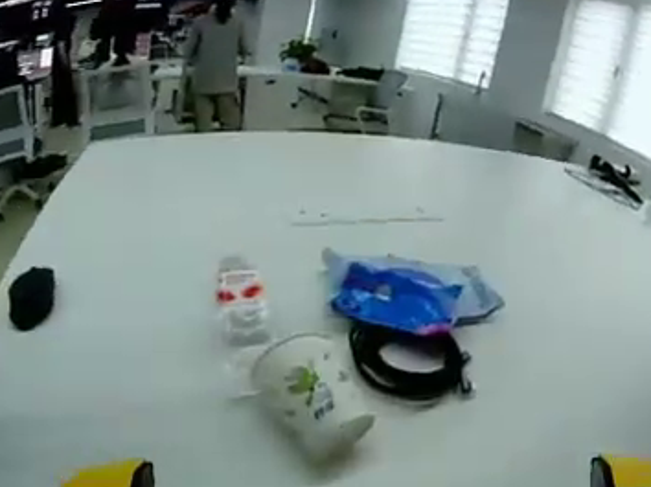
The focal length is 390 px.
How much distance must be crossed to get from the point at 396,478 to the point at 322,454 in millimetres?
63

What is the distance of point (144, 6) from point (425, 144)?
2836mm

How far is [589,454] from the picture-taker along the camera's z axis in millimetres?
266

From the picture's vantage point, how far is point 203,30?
235.6 centimetres

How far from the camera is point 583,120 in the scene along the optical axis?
7.539ft

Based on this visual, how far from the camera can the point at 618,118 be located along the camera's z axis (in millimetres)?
2022

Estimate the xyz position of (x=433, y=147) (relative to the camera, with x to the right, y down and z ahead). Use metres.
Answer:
(0.346, -0.322, 1.225)

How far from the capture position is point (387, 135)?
125.76 inches

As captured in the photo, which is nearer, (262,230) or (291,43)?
(262,230)

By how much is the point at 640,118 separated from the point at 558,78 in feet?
2.637

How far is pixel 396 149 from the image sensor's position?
1.117m

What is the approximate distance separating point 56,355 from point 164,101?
3092 mm

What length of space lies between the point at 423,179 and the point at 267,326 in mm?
635

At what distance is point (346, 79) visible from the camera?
3.378m

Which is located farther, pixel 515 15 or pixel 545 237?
pixel 515 15

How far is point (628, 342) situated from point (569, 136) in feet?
8.459

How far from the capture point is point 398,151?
3.622 ft

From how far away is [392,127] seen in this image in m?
3.298

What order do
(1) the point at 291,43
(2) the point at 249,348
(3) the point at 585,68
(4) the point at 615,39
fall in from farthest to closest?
(1) the point at 291,43, (3) the point at 585,68, (4) the point at 615,39, (2) the point at 249,348

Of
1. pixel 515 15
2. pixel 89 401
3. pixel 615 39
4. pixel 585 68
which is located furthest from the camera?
pixel 515 15

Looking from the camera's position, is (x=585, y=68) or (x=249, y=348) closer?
(x=249, y=348)

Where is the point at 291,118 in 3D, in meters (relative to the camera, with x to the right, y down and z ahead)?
(-0.319, -1.118, 3.348)

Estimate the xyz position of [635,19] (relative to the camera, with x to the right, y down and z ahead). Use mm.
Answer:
(2032, -1683, 1707)
